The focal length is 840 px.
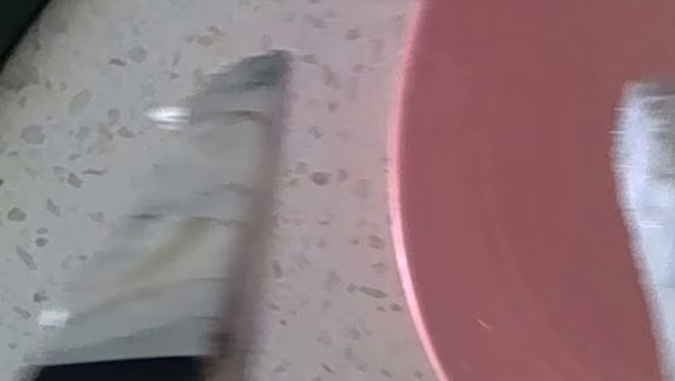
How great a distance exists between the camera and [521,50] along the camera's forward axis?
0.17 metres

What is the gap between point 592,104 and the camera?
176mm

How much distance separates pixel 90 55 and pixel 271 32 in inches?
1.52

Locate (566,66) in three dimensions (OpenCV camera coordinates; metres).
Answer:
(0.048, -0.026, 0.172)

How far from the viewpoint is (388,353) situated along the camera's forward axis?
0.20 metres

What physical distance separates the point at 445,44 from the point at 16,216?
102 millimetres

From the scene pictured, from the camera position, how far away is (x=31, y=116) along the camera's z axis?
7.16 inches

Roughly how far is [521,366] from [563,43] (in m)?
0.07

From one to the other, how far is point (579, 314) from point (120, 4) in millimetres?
121

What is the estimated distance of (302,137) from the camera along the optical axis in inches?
7.25

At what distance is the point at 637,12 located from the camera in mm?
171

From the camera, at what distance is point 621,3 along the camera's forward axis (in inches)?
6.68

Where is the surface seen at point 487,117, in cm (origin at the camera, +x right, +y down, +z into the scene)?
(3.1, -1.5, 17.0)

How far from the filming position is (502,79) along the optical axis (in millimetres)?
168

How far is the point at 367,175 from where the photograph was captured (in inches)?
7.37

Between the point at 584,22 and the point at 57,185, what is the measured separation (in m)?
0.12

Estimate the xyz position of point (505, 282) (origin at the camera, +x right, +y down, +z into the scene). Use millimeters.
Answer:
(36, 19, 179)
